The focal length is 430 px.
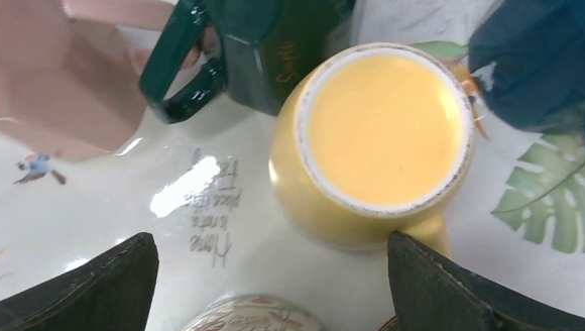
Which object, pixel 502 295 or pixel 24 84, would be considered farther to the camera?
pixel 24 84

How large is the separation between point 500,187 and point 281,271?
128 millimetres

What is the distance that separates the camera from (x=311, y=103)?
0.451 ft

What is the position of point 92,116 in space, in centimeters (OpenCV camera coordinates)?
(-9.5, -2.3, 20.2)

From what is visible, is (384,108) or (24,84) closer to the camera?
(384,108)

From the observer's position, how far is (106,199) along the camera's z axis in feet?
0.786

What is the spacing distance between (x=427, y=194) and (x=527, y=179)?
0.461ft

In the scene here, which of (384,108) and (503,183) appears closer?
(384,108)

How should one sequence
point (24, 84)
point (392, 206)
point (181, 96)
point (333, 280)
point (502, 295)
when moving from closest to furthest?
point (502, 295) → point (392, 206) → point (24, 84) → point (181, 96) → point (333, 280)

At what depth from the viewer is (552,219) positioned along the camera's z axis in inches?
9.41

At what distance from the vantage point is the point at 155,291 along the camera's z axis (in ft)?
0.761

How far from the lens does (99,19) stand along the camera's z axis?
0.564 ft

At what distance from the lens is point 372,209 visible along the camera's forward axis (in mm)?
132

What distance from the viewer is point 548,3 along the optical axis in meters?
0.185

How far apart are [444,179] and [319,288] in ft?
0.397

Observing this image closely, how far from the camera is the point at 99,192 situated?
0.789 feet

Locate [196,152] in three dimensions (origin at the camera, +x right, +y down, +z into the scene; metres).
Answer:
(-0.054, -0.007, 0.243)

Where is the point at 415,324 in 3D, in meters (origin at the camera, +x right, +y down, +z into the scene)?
(0.033, 0.043, 0.117)

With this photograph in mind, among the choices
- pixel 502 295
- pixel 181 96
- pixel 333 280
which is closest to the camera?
pixel 502 295

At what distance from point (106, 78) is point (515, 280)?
232 millimetres

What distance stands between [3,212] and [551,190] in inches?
12.15

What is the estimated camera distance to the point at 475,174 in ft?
0.794

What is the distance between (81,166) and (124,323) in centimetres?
15.6
